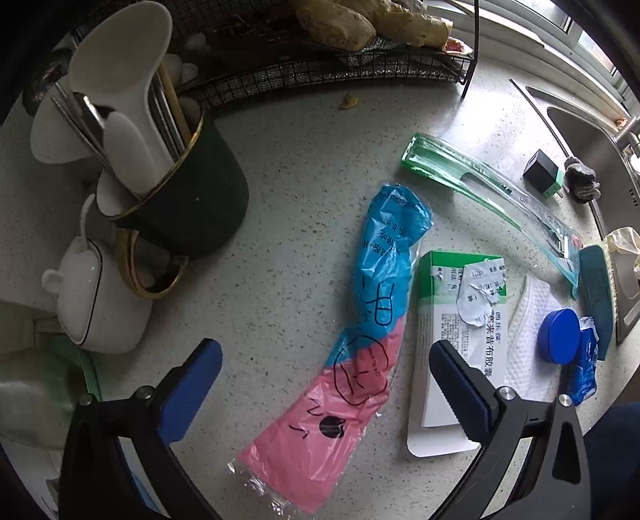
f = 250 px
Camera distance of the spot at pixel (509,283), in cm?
The distance between the lens and the spot at pixel (509,283) is 14.9 centimetres.
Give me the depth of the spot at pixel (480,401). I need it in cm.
From the viewpoint of this photo, the spot at pixel (480,401) is 6.1 centimetres away.
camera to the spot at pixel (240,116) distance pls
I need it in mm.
From the lens, the spot at pixel (240,116) is about 202 millimetres away.
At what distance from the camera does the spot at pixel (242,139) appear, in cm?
The camera is separated from the spot at pixel (242,139) by 19.3 centimetres.
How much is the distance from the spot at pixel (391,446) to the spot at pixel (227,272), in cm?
The spot at pixel (391,446) and the spot at pixel (227,272) are 16.8 centimetres apart.
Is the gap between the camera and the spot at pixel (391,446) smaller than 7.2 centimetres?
No
